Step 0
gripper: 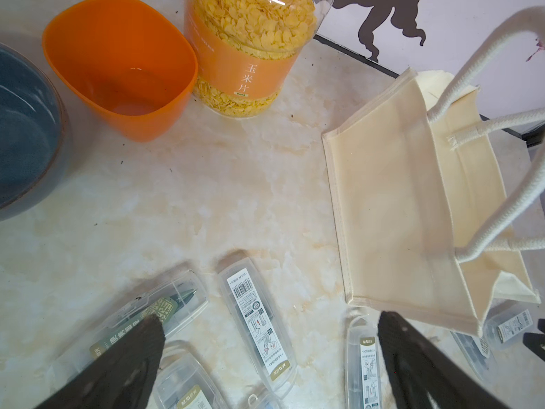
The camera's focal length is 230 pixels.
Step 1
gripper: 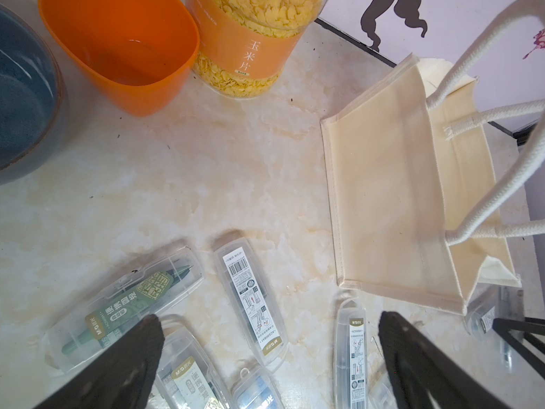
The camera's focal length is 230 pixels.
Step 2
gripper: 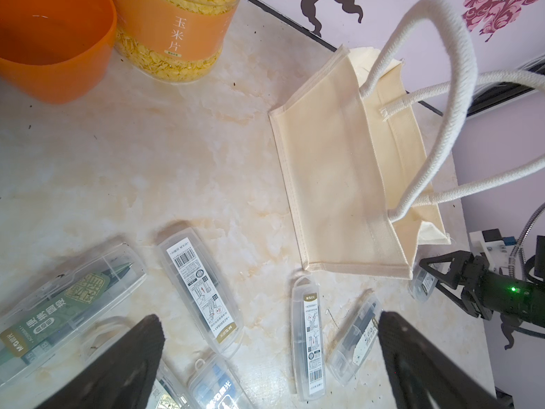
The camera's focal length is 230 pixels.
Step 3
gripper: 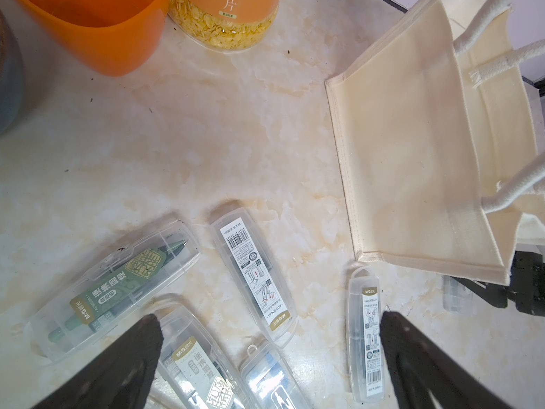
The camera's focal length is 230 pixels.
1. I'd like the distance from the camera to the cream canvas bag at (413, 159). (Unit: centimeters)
22.8
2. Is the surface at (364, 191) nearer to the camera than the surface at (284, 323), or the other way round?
surface at (284, 323)
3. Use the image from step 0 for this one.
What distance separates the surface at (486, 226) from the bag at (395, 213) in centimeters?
9.9
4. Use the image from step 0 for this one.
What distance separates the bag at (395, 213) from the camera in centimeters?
26.6
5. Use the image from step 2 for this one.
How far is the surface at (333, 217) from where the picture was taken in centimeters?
28.6
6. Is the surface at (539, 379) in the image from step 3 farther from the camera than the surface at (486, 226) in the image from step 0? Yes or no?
Yes
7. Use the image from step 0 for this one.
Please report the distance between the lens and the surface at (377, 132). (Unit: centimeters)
28.5
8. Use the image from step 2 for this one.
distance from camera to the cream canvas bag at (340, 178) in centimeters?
27.1
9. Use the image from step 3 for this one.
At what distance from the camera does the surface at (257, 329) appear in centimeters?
24.8
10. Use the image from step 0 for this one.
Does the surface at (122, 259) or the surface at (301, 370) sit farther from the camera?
surface at (301, 370)
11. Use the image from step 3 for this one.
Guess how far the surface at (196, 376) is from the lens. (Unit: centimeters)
20.5
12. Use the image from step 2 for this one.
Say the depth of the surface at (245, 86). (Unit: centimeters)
35.0
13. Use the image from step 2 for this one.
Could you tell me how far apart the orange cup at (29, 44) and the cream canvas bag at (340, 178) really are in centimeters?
34.5
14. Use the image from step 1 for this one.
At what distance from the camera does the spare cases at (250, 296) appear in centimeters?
25.9
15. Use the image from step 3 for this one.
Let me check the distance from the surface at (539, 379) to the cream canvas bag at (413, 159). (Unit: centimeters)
51.2
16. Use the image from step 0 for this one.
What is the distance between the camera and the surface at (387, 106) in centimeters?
26.9
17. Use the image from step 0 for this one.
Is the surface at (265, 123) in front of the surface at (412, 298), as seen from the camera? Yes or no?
No
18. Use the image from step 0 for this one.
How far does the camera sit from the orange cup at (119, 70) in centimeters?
26.3
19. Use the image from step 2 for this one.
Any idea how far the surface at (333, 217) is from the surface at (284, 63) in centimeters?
27.5
